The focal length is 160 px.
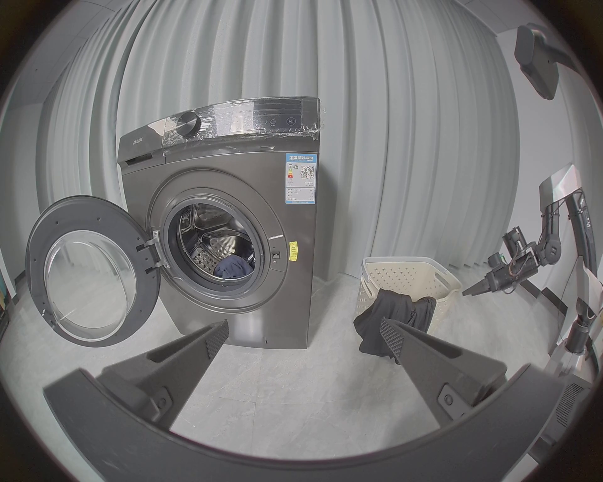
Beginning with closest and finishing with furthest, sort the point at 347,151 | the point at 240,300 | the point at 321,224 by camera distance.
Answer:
the point at 240,300
the point at 347,151
the point at 321,224

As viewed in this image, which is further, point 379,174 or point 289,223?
point 379,174

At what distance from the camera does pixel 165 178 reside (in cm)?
32.6

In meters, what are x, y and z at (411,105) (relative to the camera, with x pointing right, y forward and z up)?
(0.618, 0.635, 0.750)

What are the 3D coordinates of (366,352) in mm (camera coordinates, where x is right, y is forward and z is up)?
(202, 422, -350)

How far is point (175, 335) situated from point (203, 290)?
0.41 meters

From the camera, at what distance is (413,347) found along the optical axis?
0.06 metres

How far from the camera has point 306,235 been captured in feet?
1.28

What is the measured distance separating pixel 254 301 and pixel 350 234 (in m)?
0.73

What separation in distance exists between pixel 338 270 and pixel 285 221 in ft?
2.60

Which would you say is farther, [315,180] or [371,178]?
[371,178]

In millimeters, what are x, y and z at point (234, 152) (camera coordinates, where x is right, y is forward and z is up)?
(-144, 309, 188)

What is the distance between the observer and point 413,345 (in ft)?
0.21

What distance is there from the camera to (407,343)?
6.8 cm

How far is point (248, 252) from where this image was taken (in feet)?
2.59

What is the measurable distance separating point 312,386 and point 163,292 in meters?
0.64

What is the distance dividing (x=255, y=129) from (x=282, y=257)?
306 millimetres

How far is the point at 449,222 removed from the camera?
0.98 meters

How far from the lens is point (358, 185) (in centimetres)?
88.1

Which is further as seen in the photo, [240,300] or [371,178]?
[371,178]

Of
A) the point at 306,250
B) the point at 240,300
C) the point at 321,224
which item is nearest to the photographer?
the point at 306,250

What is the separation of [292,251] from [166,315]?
2.755 feet

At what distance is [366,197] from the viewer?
874mm
